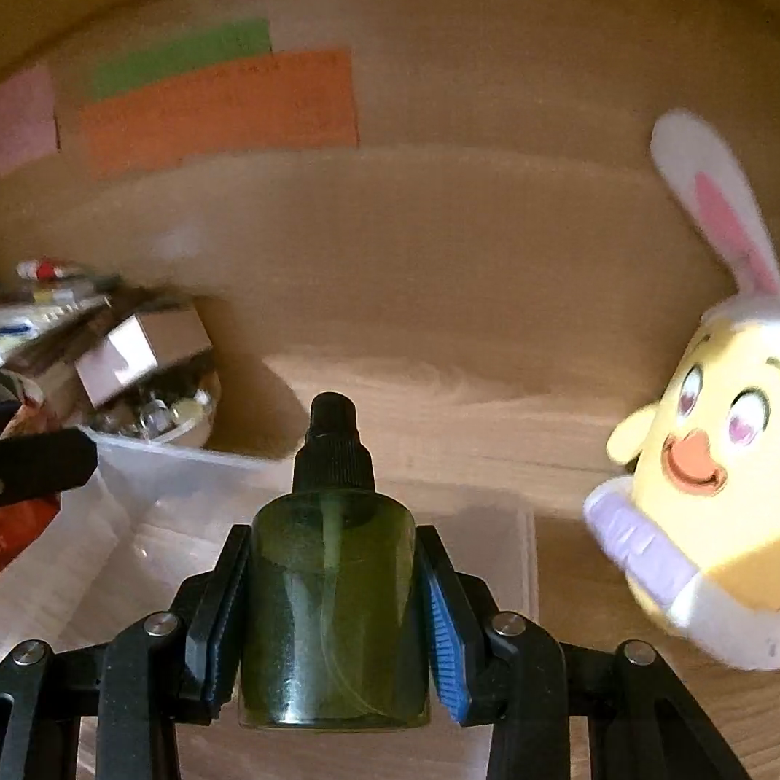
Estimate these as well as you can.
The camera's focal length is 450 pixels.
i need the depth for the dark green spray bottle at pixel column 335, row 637 79 millimeters
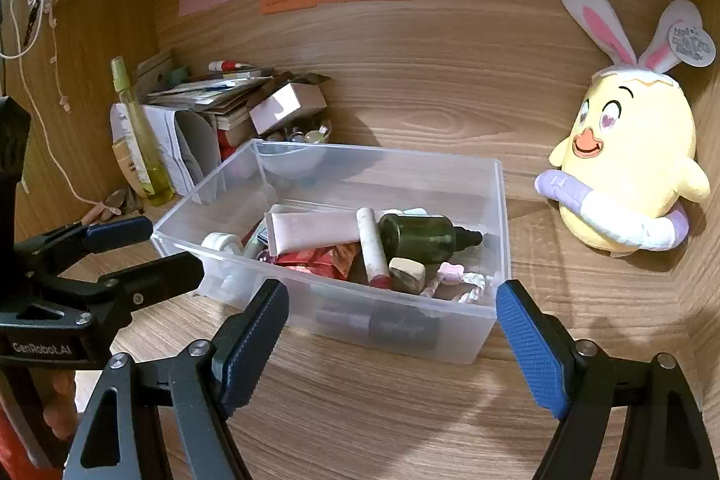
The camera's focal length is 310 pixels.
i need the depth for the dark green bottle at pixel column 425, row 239 230 millimeters
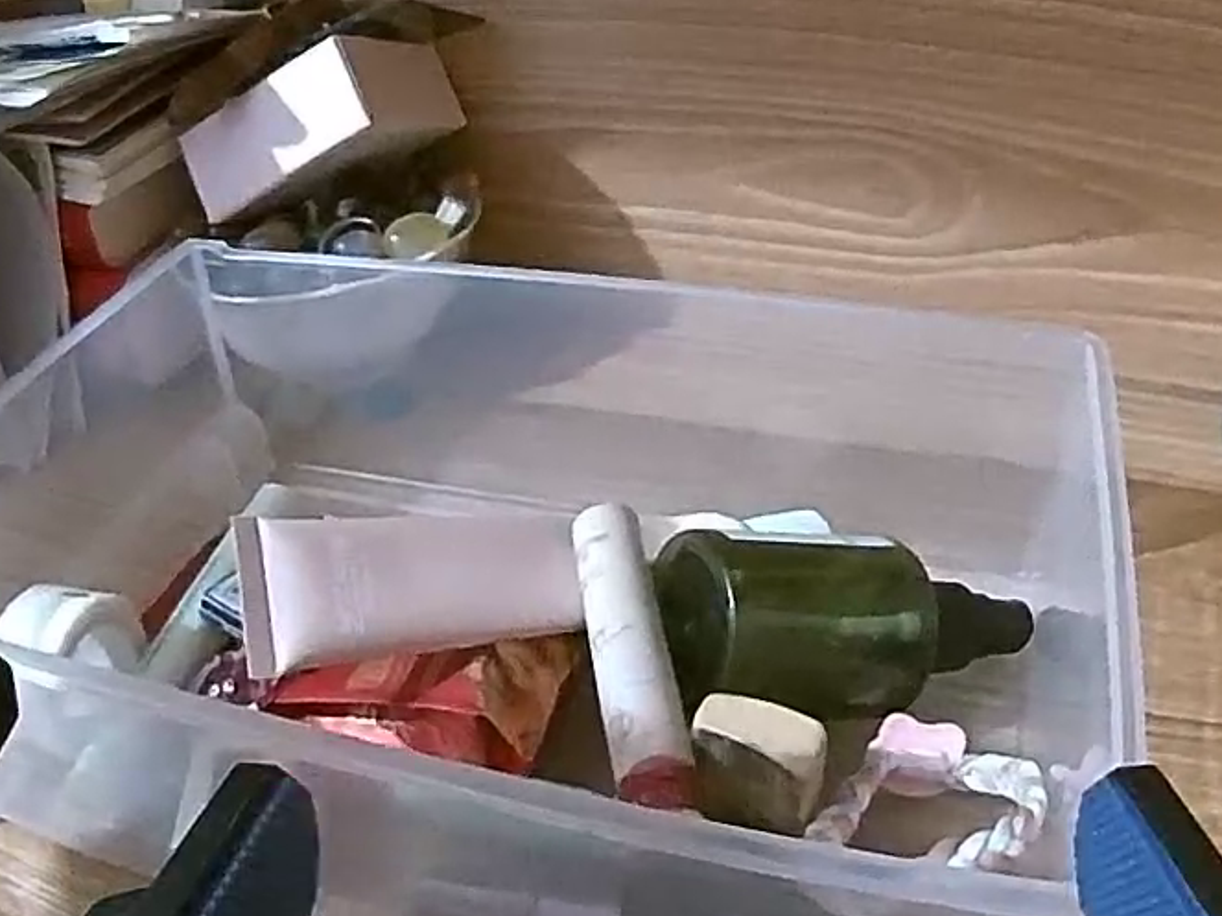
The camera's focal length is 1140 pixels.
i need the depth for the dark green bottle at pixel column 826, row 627 227 millimeters
